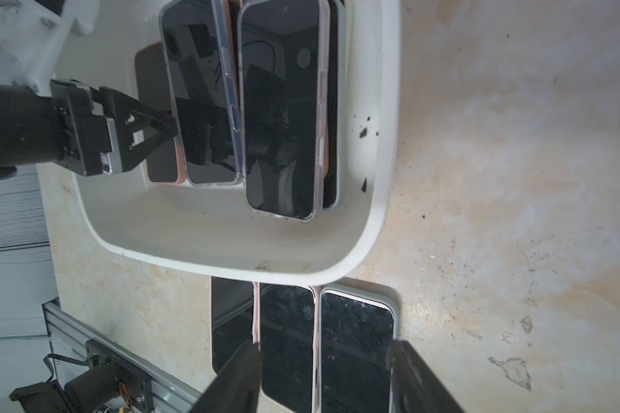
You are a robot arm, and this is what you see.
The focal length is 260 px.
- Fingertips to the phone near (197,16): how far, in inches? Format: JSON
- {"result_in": 9.8}
